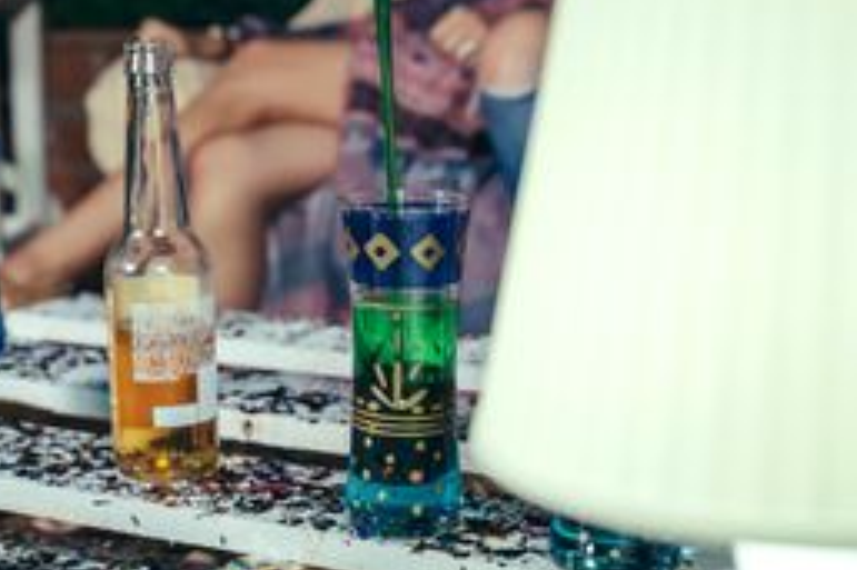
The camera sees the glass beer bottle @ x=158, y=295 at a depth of 1.39 m.
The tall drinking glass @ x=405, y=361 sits 1.28 m from the camera.
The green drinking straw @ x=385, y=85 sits 1.26 m from the camera.
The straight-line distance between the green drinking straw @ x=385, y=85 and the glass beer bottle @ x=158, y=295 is 0.20 m.
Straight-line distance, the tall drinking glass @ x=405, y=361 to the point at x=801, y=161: 0.34 m.
